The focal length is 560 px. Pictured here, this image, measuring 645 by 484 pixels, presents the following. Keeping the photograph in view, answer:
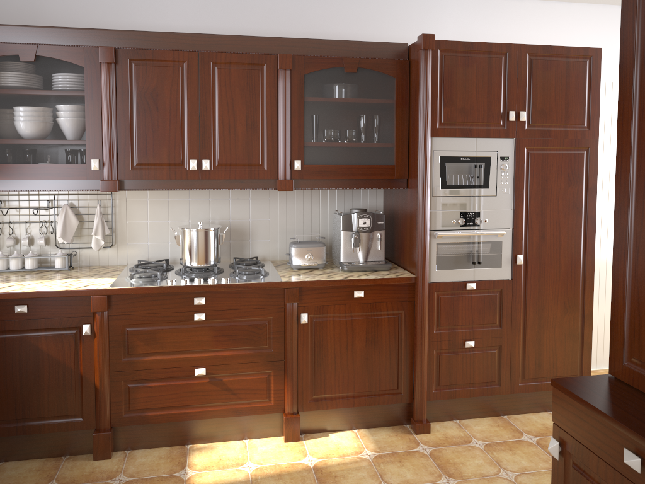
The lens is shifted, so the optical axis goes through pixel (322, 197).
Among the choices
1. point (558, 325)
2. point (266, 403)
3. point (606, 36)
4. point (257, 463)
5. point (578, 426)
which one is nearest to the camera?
point (578, 426)

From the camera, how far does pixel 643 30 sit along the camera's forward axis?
56.8 inches

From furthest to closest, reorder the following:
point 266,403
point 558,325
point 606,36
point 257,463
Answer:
1. point 606,36
2. point 558,325
3. point 266,403
4. point 257,463

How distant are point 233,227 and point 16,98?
130 cm

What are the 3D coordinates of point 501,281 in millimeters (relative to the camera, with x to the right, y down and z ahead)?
(967, 453, 3005)

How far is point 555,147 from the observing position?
3020mm

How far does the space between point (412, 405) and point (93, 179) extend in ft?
6.58

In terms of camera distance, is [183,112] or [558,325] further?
[558,325]

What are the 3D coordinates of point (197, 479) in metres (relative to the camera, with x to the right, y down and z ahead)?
(-0.55, 1.24, 2.46)

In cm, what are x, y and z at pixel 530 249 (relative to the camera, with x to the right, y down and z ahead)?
(113, 29, 303)

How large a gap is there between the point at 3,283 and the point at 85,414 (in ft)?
2.43

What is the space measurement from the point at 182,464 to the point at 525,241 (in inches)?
81.3

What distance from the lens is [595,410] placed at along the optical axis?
53.6 inches

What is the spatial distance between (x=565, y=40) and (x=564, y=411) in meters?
2.82

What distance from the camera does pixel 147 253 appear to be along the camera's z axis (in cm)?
320

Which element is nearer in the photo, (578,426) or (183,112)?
(578,426)

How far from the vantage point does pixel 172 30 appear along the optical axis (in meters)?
3.15

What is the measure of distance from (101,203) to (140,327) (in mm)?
844

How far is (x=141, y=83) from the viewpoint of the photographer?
2.70 m

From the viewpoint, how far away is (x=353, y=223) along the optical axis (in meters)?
3.05

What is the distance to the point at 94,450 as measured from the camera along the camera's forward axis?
2600 millimetres

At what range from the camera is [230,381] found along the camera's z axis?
9.02ft

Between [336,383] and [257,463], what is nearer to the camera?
[257,463]
